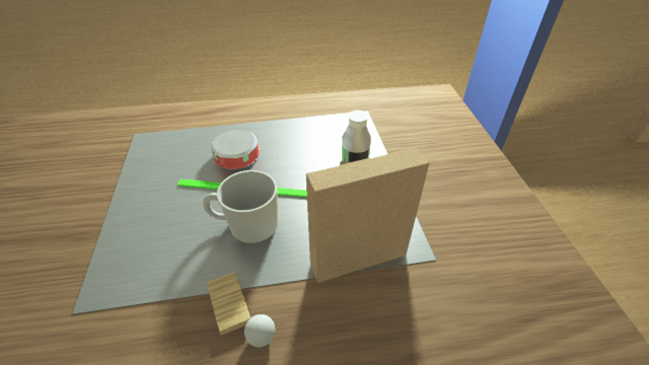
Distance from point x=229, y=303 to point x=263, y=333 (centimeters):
7.2
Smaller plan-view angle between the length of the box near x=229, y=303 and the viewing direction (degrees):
24
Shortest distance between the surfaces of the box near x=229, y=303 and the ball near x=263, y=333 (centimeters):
0.5
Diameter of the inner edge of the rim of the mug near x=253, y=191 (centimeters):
8.0
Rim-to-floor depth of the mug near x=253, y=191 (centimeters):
7.4
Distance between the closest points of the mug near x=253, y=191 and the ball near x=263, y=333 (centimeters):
12.7
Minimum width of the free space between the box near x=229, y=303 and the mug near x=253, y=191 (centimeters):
5.7
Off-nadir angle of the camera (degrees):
47
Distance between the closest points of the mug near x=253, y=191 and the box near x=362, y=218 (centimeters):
7.6
